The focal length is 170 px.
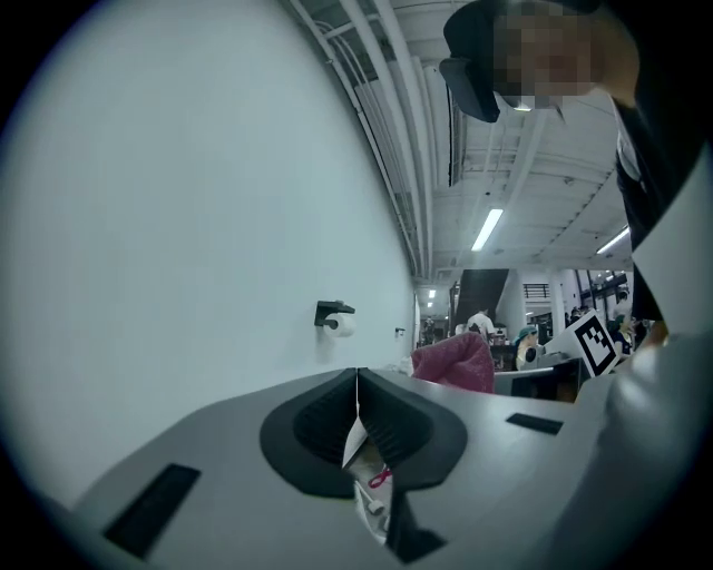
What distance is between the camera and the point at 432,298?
5.007 metres

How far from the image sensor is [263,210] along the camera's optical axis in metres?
0.421

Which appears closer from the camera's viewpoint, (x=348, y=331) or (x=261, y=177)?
(x=261, y=177)

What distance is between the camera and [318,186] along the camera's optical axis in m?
0.652

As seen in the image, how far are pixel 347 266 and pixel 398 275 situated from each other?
63.06 inches

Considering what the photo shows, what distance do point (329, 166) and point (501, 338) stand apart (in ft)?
13.844

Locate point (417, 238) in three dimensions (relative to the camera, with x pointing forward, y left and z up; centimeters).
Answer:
(262.8, -103.1, 77.4)

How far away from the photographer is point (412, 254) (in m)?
3.089

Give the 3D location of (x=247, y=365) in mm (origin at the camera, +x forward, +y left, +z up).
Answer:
(367, 273, -206)

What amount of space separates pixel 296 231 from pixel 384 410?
57.9 cm

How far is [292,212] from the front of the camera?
527 mm

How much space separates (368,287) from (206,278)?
3.280 ft

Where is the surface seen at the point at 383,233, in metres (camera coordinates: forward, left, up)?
(1.663, -0.298, 0.536)

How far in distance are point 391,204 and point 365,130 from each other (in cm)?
116.9

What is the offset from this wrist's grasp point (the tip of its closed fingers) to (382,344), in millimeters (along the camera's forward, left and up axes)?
(1421, -258, -505)

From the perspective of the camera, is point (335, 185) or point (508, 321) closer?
point (335, 185)

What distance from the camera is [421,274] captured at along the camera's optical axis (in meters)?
4.104

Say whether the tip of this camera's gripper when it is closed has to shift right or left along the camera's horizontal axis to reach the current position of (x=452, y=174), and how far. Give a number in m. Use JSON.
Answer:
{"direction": "right", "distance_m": 1.038}

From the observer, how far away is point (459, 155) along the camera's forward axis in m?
1.290

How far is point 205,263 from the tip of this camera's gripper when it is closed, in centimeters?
38.2

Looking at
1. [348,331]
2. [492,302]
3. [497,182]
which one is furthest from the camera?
[492,302]

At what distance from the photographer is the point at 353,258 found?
97.6 cm

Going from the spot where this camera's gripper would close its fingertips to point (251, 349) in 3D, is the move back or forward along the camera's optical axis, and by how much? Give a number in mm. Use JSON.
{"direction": "forward", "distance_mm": 273}

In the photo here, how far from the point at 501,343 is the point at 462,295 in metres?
1.831

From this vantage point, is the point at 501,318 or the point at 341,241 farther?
the point at 501,318

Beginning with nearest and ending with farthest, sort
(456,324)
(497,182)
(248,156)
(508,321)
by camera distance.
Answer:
(248,156) < (497,182) < (508,321) < (456,324)

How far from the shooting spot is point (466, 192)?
1.904 metres
